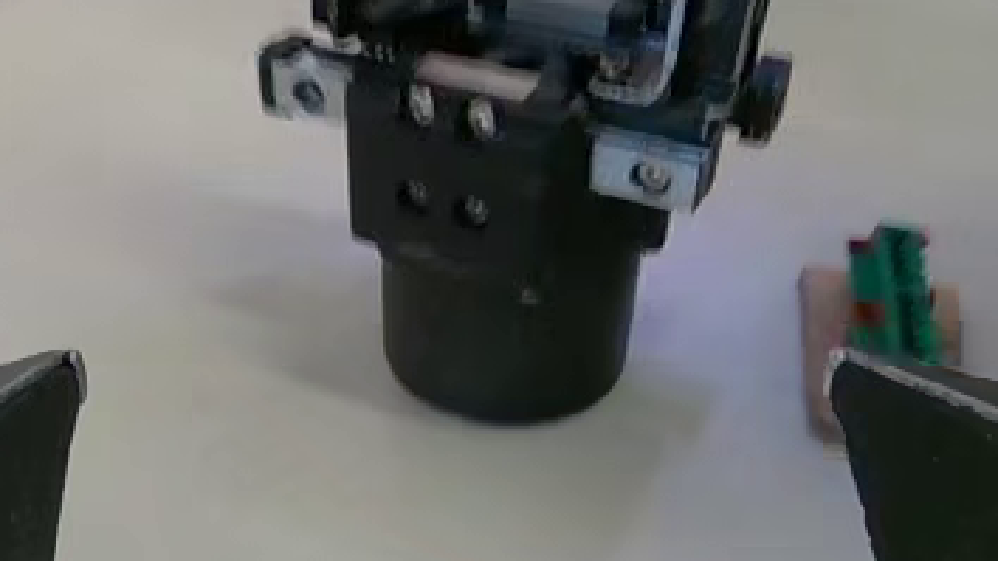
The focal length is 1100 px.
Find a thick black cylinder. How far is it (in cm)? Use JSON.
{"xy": [494, 350], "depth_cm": 19.3}
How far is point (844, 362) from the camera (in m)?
0.098
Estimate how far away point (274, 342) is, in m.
0.229
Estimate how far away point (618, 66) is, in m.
0.172
